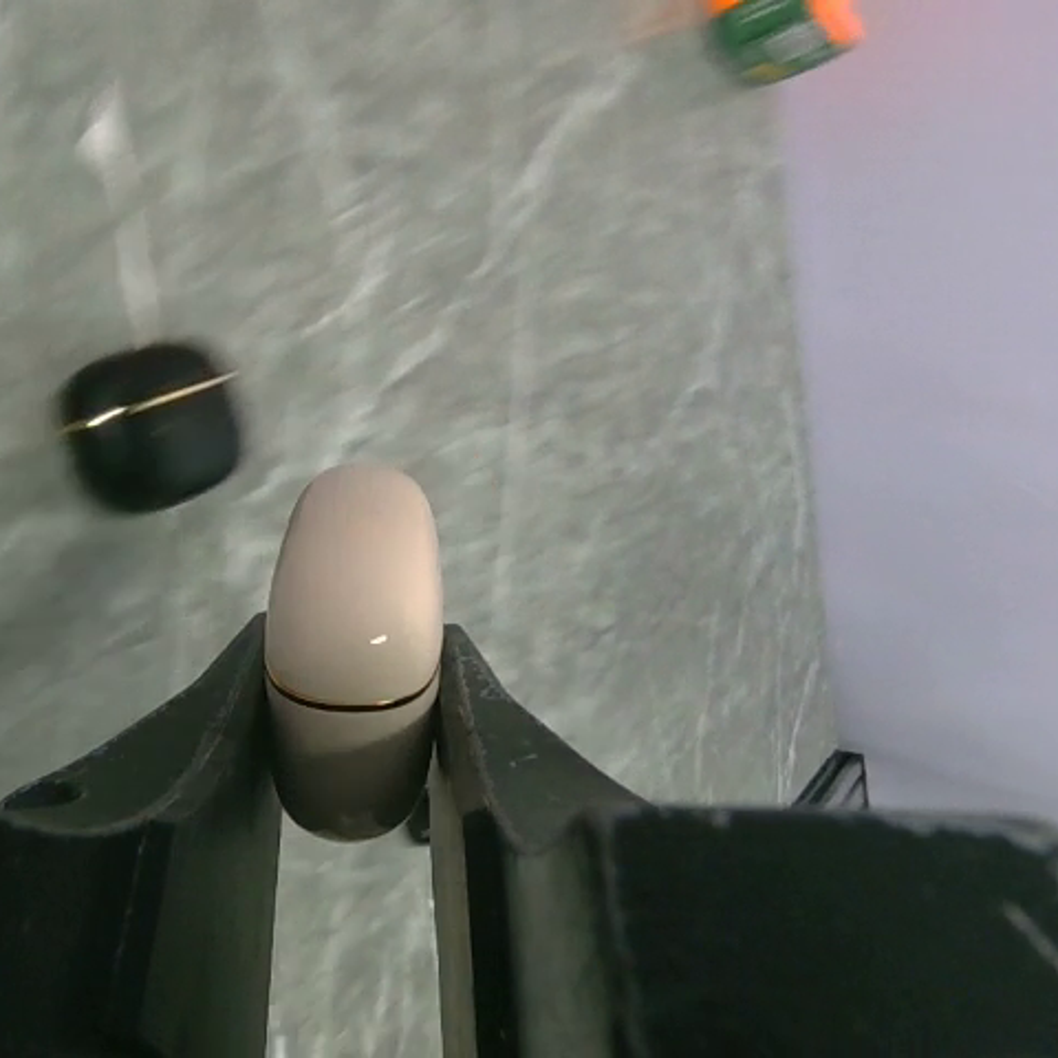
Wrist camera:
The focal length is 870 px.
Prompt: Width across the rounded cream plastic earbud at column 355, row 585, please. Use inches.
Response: 0.9 inches

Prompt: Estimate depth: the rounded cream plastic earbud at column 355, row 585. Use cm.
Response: 11.5 centimeters

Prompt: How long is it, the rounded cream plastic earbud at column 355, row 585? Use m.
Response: 0.055 meters

